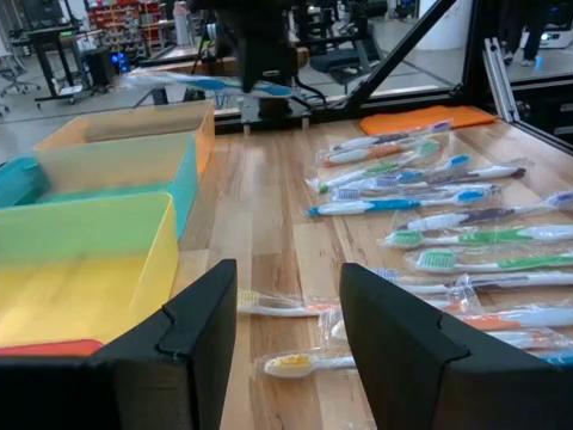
point (259, 192) distance from viewpoint - 529 millimeters
point (412, 186)-point (504, 38) closer to camera - Point (412, 186)
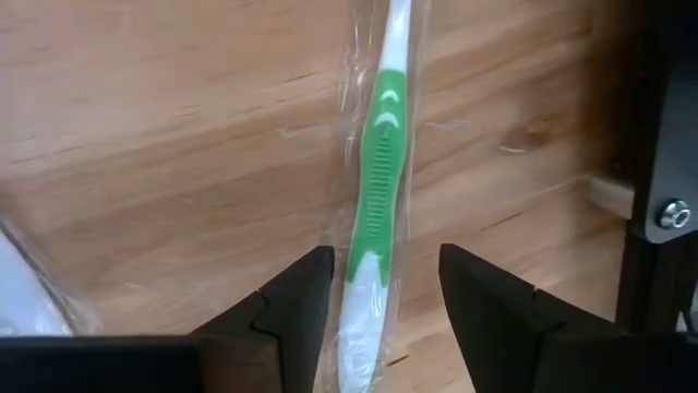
point (518, 287) distance from viewpoint - 75 millimeters
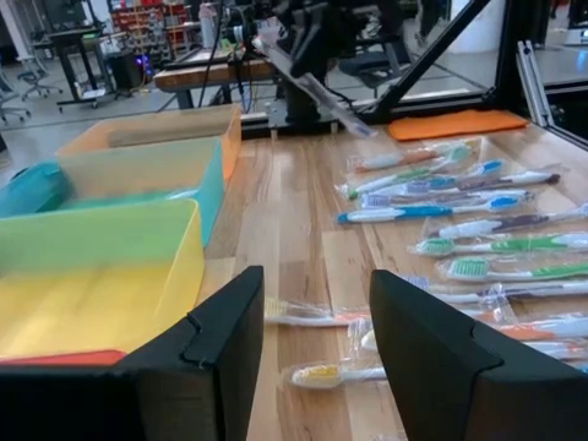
point (422, 397) distance from viewpoint - 76 millimeters
